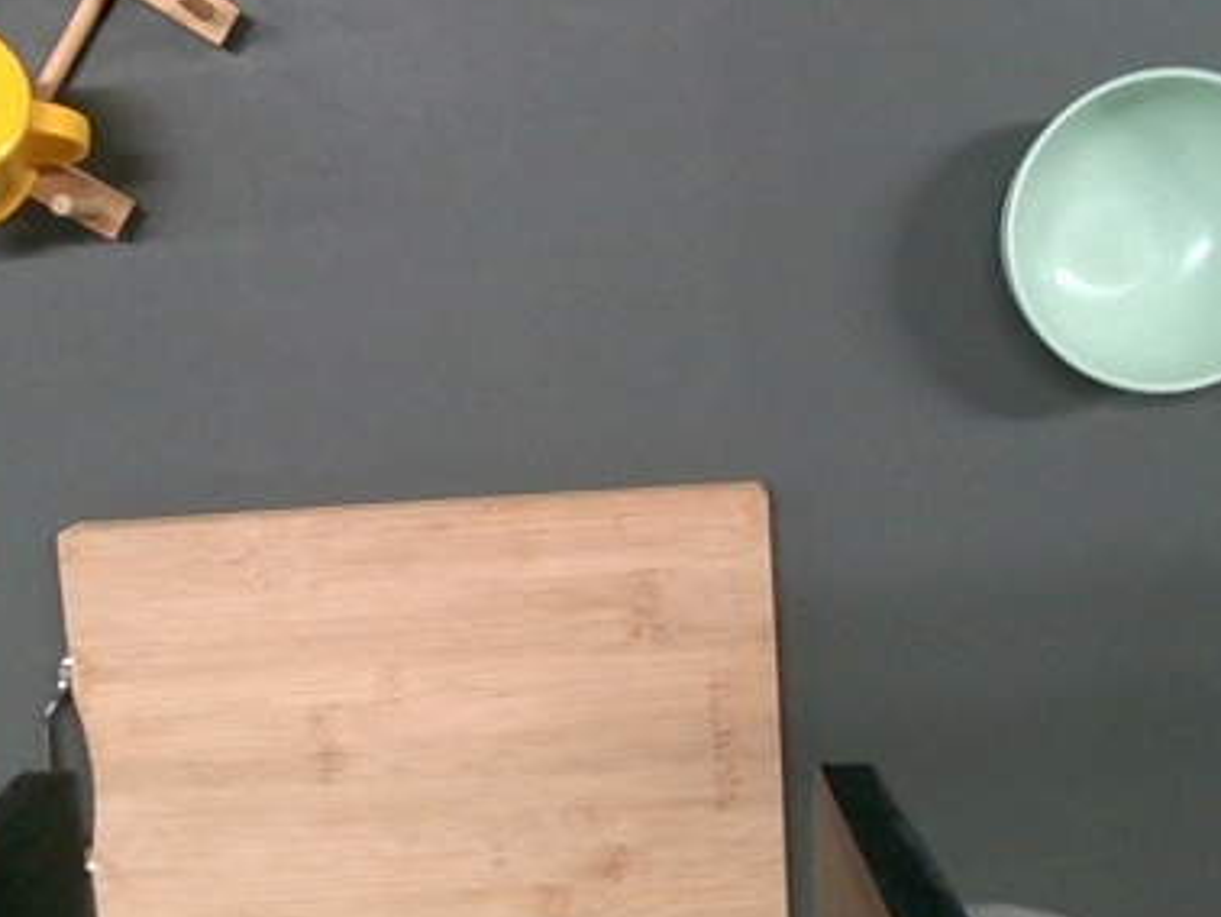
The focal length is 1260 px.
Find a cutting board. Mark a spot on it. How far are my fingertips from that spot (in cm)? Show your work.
Where the fingertips would meet: at (454, 848), depth ≈ 16.4 cm
Cutting board: at (418, 747), depth ≈ 58.9 cm
Forward = object depth − fingertip depth = 58.9 − 16.4 = 42.5 cm
Right of the fingertips ≈ -4.4 cm
Down from the fingertips ≈ 11.3 cm
Total distance = √(forward² + right² + down²) = √(42.5² + (-4.4)² + 11.3²) = 44.2 cm
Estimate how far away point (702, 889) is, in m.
0.593
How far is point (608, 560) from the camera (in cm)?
57.7
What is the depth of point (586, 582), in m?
0.579
